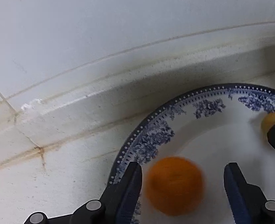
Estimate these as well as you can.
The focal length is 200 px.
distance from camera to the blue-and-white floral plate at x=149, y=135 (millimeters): 165
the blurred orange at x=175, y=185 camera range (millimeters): 115
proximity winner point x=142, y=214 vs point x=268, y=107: point x=142, y=214
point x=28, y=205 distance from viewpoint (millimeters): 159
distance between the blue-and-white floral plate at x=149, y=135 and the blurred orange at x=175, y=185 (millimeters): 57
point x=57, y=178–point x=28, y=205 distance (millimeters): 43
